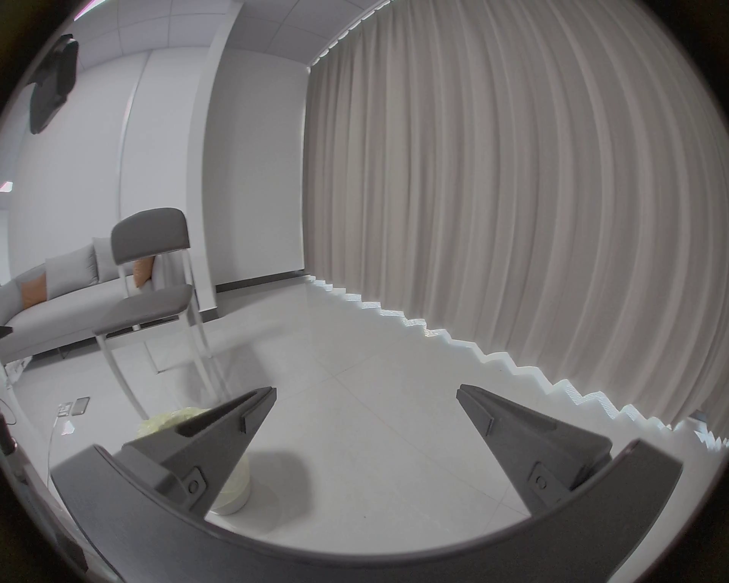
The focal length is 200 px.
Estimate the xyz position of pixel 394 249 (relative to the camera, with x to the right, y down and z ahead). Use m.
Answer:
(0.207, -0.290, 1.340)

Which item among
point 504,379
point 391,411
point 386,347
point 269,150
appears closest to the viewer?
point 391,411

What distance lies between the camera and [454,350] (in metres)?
1.052

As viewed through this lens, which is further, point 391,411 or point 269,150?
point 269,150

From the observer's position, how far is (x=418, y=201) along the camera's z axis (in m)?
1.093

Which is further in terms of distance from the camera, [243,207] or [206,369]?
[243,207]

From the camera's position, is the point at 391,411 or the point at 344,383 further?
the point at 344,383

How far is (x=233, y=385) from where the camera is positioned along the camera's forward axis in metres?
0.742

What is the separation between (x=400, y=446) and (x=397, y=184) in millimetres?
1392

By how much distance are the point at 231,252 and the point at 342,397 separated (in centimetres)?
191.8

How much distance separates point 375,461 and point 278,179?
2.545 m

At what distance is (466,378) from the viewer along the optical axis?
830 millimetres

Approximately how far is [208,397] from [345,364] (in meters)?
0.657

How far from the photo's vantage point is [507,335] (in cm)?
88.5

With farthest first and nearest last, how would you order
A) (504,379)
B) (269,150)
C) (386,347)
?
1. (269,150)
2. (386,347)
3. (504,379)

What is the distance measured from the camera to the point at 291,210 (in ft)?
7.144

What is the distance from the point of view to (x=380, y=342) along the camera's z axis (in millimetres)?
1138

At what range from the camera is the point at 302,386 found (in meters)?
0.790

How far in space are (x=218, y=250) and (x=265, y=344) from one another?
53.99 inches

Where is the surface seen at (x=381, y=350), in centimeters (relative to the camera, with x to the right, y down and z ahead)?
(9.2, 32.4, 106.3)

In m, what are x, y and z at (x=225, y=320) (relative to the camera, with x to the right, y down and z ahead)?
(-1.056, 0.219, 1.303)

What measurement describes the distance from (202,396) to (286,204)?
2.102 m

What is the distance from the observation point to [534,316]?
73.6 cm
